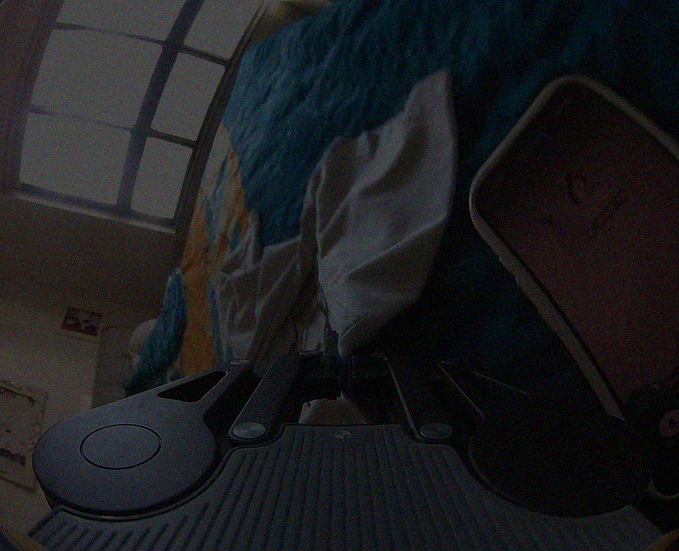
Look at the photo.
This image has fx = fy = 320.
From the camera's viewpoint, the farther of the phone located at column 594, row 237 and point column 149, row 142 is point column 149, row 142.
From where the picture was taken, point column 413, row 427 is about two inches away.
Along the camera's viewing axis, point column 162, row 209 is eighty-four inches out.
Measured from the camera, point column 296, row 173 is fifteen inches away.
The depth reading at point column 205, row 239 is forty-two inches.
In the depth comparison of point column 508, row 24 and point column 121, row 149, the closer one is point column 508, row 24.
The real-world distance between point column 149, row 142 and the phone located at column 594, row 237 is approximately ninety-six inches.
